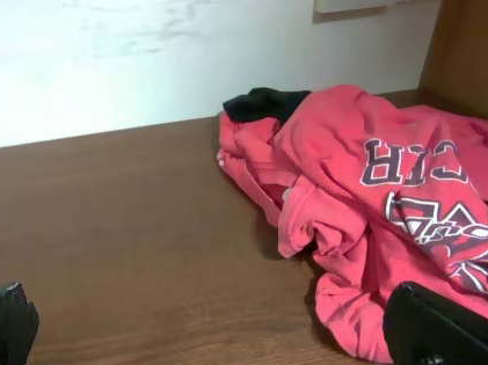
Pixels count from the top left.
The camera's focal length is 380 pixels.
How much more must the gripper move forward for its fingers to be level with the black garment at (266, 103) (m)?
0.434 m

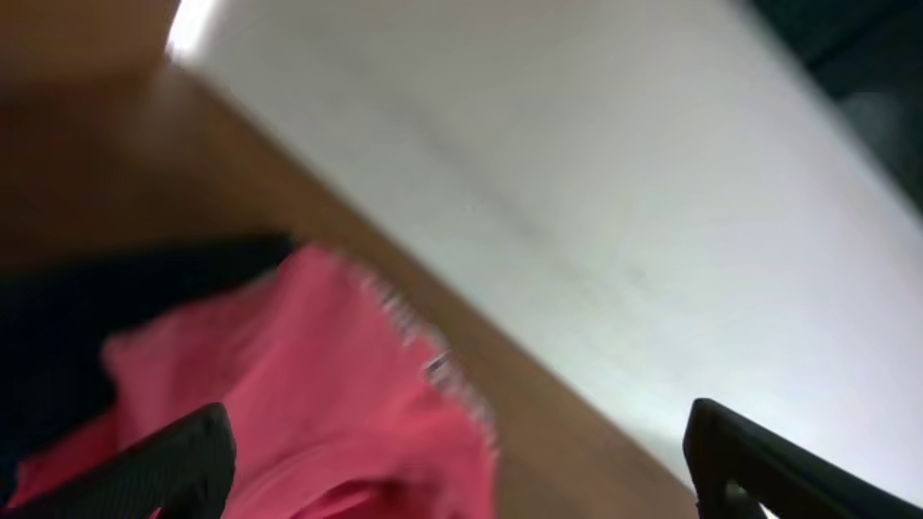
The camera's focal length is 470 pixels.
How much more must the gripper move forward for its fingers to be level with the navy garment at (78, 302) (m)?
0.186 m

